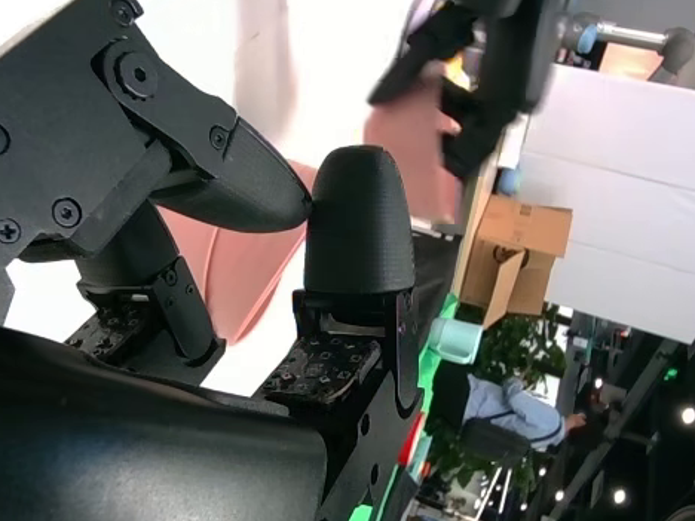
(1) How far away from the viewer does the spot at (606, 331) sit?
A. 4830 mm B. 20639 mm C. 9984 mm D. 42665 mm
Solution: A.
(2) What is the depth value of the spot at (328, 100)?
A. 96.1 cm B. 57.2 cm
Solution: B.
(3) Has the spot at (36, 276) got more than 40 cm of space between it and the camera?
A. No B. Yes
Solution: A.
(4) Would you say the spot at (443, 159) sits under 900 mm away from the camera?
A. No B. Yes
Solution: B.
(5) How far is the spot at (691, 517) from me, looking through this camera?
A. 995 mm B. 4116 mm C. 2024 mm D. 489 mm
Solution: B.
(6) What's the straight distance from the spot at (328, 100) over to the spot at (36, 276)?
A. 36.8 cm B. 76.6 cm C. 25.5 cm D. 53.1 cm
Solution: A.
